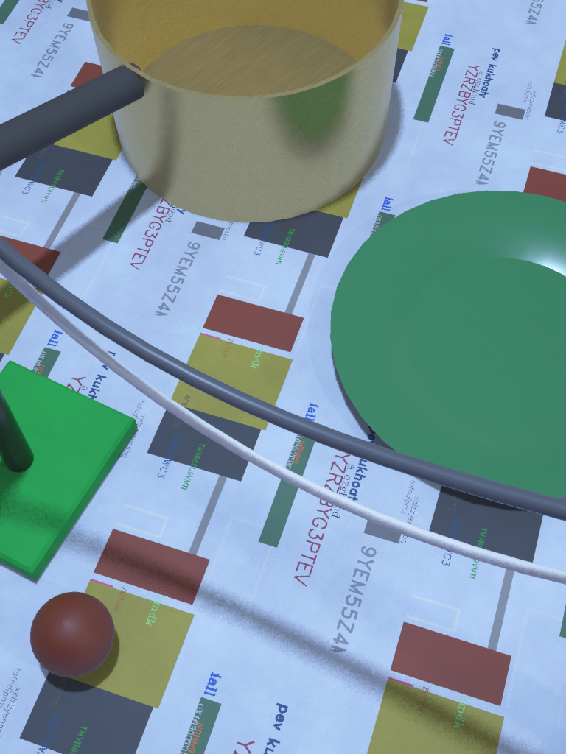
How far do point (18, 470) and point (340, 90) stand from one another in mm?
291

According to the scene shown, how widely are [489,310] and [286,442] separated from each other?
158mm

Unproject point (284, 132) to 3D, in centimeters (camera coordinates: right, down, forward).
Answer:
(0.1, -14.8, 60.9)

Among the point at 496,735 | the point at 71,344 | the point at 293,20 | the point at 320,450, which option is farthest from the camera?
the point at 293,20

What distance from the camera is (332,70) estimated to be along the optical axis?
74.9 cm

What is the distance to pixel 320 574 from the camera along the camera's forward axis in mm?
556

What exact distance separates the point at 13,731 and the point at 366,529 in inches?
8.48

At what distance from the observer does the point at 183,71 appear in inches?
29.54

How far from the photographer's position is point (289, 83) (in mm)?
742

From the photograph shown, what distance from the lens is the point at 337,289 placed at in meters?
0.64

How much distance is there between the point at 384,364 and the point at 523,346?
8.9cm

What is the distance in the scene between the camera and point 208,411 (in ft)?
2.00

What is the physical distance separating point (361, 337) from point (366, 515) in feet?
0.78

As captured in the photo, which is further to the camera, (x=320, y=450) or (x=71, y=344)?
(x=71, y=344)

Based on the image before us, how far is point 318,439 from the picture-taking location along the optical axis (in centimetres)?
35.8

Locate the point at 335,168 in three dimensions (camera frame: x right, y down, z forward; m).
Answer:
(0.035, -0.137, 0.661)

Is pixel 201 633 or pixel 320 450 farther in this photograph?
pixel 320 450

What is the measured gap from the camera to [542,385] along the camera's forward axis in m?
0.61

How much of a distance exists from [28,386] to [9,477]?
60mm

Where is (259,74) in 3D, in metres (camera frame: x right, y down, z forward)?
(-0.017, -0.225, 0.747)

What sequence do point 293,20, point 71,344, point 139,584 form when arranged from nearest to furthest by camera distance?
point 139,584 → point 71,344 → point 293,20

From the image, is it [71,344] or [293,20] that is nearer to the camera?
[71,344]

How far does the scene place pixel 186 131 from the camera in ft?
2.01
